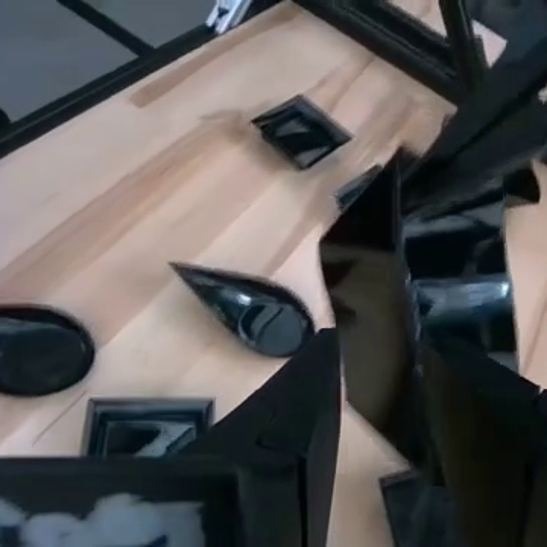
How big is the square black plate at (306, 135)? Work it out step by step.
True size ≈ 5.9 cm
Opposite edges: (273, 108), (327, 155)
Size in pixels = sqrt((327 - 273)^2 + (155 - 108)^2) = 72 px
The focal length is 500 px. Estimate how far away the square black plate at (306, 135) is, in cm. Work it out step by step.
Depth = focal length * true size / size in pixels = 500 * 5.9 / 72 = 41.0 cm
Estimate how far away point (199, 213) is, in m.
0.346
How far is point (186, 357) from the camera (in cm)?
28.9
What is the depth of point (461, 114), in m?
0.143
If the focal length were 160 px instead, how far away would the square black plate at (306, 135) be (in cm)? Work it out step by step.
Depth = focal length * true size / size in pixels = 160 * 5.9 / 72 = 13.1 cm
